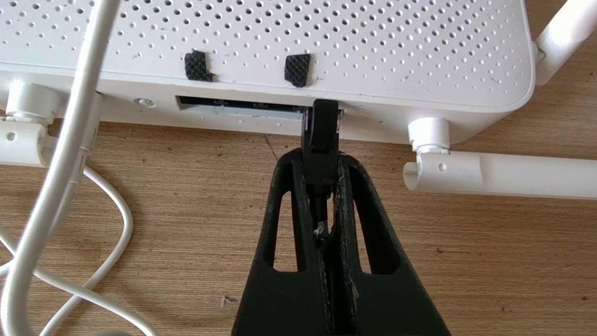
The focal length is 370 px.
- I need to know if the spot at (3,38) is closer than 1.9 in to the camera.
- no
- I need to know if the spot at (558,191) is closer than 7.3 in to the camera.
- yes
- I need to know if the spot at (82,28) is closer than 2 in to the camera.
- no
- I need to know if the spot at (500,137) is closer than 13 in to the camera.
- yes
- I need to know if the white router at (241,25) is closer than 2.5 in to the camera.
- no
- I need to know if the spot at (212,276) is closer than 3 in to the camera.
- no
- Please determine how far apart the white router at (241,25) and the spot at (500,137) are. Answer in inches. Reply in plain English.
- A straight line from the white router at (241,25) to the spot at (500,137) would be 4.9 in long.
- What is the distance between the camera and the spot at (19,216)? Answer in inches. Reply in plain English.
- The spot at (19,216) has a depth from the camera of 5.1 in.
